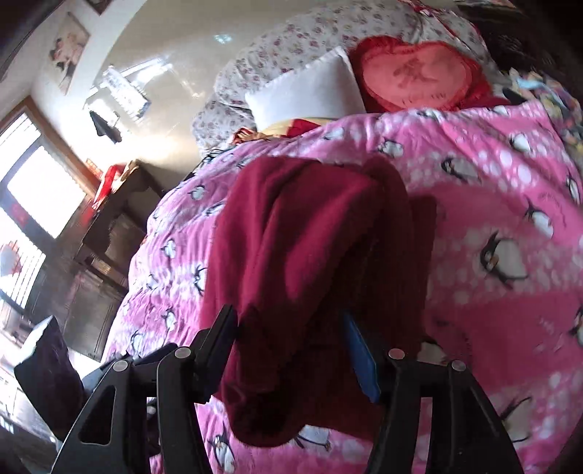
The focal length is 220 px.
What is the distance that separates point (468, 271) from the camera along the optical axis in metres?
0.137

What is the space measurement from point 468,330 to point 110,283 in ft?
8.652

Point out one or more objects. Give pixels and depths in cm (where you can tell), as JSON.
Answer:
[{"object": "red heart cushion", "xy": [418, 73]}, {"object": "dark wooden cabinet", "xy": [95, 255], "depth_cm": 117.5}, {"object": "garment", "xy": [310, 255]}, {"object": "white pillow", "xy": [310, 91], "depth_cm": 54.0}]

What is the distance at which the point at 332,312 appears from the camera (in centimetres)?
11.7

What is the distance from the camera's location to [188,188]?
44.9 centimetres

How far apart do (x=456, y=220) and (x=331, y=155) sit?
187 millimetres

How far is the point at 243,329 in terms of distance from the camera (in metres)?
0.107

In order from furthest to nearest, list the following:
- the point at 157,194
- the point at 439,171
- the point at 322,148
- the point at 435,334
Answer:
the point at 157,194
the point at 322,148
the point at 439,171
the point at 435,334

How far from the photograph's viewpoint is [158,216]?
60.3 centimetres

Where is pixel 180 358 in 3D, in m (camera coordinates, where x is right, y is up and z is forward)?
(-0.038, -0.038, 0.067)

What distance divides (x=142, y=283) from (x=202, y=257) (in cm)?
26.8

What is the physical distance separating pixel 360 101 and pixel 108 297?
2803 mm

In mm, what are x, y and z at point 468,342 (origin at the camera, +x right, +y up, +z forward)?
(134, -67, 115)

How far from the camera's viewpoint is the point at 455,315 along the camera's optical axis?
0.432 ft

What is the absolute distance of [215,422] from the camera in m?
0.188

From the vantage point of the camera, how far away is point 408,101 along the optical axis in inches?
17.39

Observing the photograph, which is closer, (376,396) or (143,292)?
(376,396)

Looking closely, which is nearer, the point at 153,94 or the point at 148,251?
the point at 148,251
